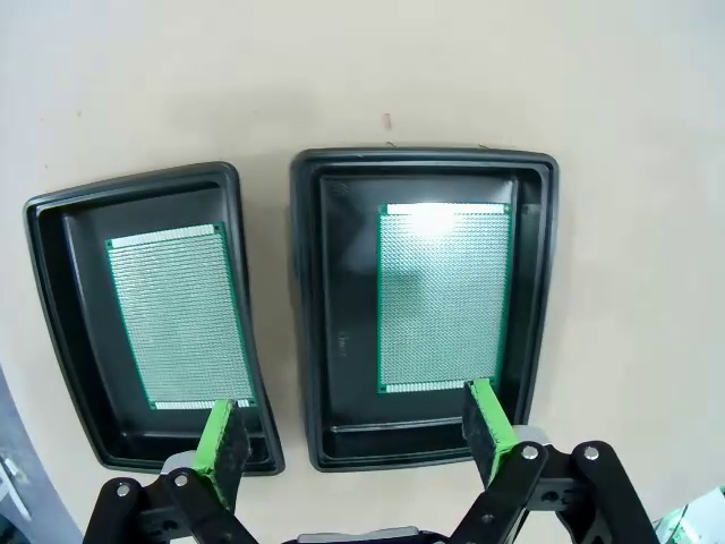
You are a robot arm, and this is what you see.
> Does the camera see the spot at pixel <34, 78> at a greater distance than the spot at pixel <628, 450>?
No.
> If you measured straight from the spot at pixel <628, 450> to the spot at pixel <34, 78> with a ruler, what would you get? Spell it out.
Fifty-five centimetres.
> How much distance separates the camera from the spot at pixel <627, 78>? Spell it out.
Twenty-one centimetres.
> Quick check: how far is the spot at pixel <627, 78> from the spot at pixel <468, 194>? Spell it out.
Fourteen centimetres.
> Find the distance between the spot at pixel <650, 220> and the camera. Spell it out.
Twenty-four centimetres.
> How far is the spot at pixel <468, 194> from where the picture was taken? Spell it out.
Twenty-two centimetres.
